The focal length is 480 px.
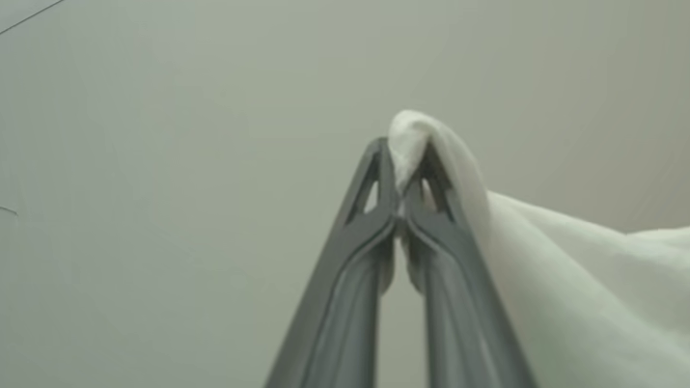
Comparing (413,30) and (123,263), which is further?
(123,263)

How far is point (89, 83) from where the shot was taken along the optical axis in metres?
0.329

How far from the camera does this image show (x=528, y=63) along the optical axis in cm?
27.6

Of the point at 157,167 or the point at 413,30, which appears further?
the point at 157,167

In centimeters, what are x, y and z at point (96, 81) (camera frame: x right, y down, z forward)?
(-17.1, -7.8, 32.8)

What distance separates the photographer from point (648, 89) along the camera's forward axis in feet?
0.863

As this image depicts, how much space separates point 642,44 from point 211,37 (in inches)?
10.88

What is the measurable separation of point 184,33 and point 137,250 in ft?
0.481

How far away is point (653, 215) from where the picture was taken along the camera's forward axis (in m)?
0.261

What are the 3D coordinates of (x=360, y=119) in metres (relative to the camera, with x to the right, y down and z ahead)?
(0.010, -0.047, 0.295)

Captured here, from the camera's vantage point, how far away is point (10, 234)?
337 millimetres

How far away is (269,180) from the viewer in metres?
0.305

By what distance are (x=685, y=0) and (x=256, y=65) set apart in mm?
275

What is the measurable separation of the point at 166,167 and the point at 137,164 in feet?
0.068

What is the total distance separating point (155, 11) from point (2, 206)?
17.0 cm

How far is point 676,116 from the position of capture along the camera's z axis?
26.0cm

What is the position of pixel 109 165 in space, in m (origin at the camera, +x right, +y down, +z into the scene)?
(-0.156, -0.020, 0.325)

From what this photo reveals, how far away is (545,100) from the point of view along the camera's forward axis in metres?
0.274

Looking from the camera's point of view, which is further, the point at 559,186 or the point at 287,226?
the point at 287,226

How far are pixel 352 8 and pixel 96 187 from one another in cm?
20.7

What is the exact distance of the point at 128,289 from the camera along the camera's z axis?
320 millimetres
